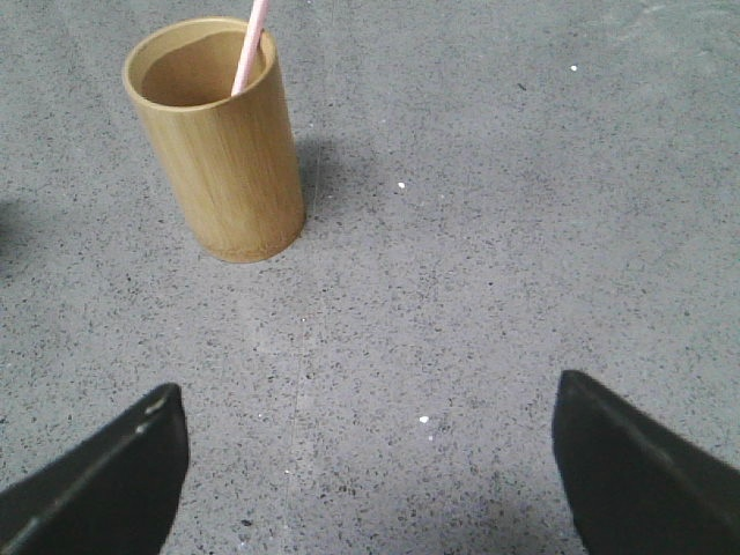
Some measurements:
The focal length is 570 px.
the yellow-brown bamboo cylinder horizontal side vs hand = Left
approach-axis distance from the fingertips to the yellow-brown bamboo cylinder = 20.2 cm
